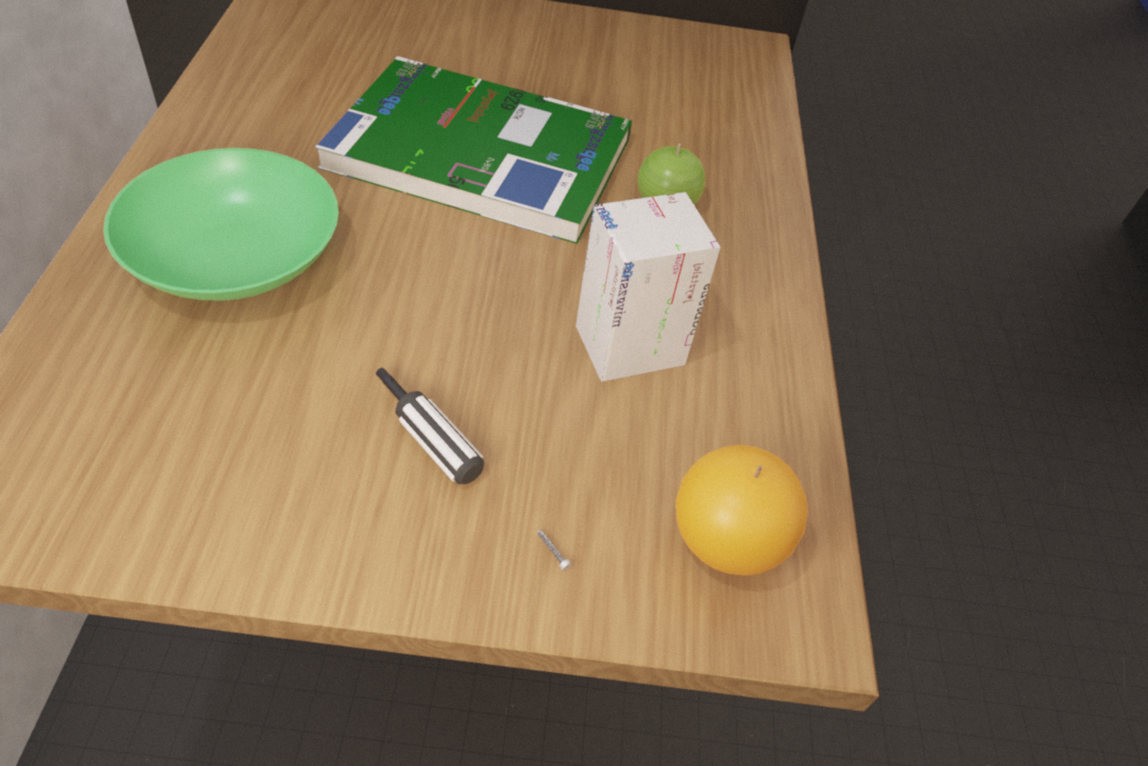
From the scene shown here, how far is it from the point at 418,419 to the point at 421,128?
0.338 metres

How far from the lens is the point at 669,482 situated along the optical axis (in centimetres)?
62.3

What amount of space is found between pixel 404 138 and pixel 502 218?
0.404 feet

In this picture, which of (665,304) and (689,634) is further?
(665,304)

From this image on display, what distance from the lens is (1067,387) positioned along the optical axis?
1696 mm

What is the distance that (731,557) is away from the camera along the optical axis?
538 mm

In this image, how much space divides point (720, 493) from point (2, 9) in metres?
0.868

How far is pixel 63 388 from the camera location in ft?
2.039

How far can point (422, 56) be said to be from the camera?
940 mm

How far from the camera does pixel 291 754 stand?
1134mm

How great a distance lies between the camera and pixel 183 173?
73.3 cm

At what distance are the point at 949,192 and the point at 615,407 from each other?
1.703 metres

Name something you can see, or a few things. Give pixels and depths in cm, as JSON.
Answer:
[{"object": "bolt", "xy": [555, 552], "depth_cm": 57.2}, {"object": "box", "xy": [644, 283], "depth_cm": 60.4}]

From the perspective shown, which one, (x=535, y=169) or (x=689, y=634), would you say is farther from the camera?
(x=535, y=169)

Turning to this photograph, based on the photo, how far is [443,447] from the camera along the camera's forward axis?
594 millimetres

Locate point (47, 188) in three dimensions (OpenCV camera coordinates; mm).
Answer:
(-595, -219, 1001)

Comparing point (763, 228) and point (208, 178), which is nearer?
point (208, 178)

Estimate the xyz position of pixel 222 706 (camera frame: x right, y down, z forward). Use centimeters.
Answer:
(-46.1, 42.4, 116.3)
